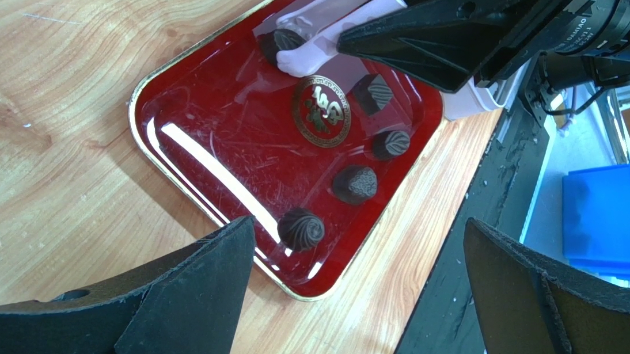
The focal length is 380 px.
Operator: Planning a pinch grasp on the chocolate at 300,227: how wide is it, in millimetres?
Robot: 29 mm
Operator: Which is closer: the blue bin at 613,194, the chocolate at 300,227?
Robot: the chocolate
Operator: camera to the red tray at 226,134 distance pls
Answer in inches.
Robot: 9.1 in
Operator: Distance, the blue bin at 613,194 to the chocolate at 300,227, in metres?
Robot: 0.487 m
